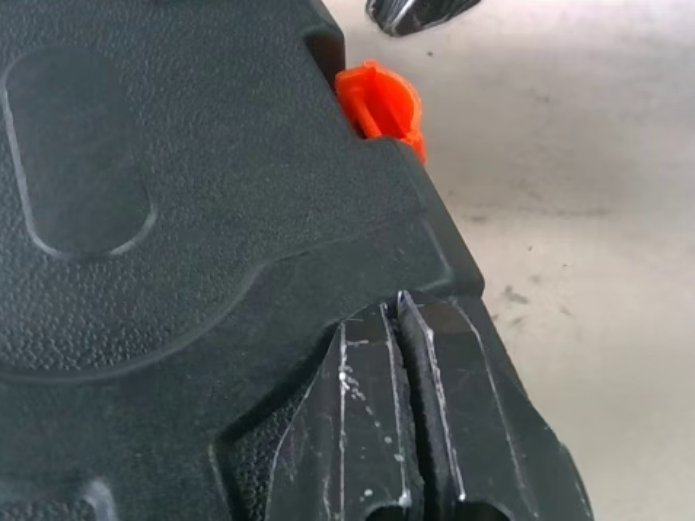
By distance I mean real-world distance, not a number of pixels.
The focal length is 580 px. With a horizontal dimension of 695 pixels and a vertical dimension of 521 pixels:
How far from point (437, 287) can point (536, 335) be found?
6.5 cm

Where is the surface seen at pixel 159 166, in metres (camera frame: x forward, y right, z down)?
(0.114, -0.037, -0.018)

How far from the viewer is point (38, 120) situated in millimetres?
115

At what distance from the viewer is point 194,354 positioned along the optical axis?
0.297 ft

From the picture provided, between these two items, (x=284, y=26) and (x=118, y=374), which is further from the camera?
(x=284, y=26)

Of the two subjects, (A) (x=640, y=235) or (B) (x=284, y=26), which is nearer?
(B) (x=284, y=26)

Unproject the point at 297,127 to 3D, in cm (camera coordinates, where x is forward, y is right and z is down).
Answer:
(12.4, -1.0, -2.8)

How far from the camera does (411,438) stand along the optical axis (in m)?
0.065

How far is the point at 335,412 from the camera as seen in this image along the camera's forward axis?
0.216ft

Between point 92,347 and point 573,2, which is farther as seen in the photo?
point 573,2

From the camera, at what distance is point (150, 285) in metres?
0.098

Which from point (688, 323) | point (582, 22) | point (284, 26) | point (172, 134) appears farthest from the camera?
point (582, 22)

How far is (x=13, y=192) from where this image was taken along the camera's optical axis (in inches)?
4.14

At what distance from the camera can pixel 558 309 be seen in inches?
6.44

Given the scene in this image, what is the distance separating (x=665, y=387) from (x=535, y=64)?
129 mm

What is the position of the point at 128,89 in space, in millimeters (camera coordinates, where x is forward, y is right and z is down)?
(123, -46, -36)

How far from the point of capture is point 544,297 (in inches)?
6.50

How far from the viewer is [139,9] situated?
0.454 ft

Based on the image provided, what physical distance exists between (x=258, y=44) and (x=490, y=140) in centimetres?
9.2

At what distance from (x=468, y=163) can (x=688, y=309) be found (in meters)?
0.079

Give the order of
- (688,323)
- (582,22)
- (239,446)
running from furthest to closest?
(582,22)
(688,323)
(239,446)

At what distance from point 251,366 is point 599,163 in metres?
0.155

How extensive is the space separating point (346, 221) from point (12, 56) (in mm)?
80
